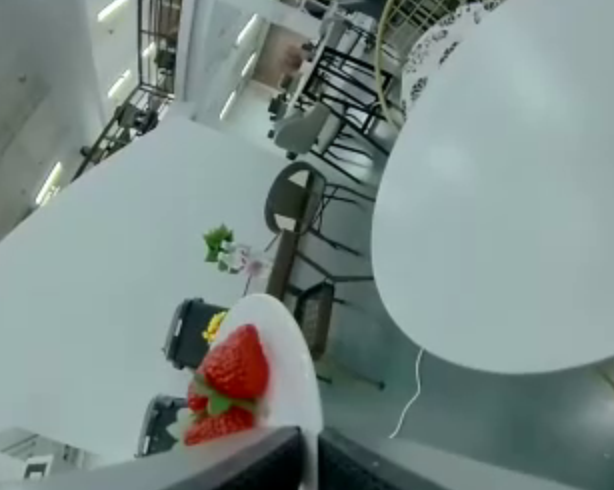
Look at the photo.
Operator: How far away from the viewer does the table at [577, 163] sit? Round it.
Robot: 19 cm
Operator: Would you say the strawberries at [231, 371] sits under 30 cm away from the camera?
Robot: yes
Operator: Find the distance between the spot at pixel [111, 97] and the camera. Round it.
Robot: 513 cm
Operator: hey which is further back, the spot at pixel [111, 419] or the spot at pixel [429, 297]
Robot: the spot at pixel [111, 419]
Operator: What's the z-distance of the spot at pixel [561, 149] from the camera? Round it.
Robot: 21 cm
Operator: If you measured from the camera, would the spot at pixel [219, 27] or the spot at pixel [437, 387] be closer?
Robot: the spot at pixel [437, 387]
Operator: Based on this photo, what's the distance between the spot at pixel [561, 149] and the strawberries at [231, 371]? Round it.
Robot: 30 cm
Operator: dist the spot at pixel [219, 27] to the table at [577, 163]? Round it.
Robot: 565 cm
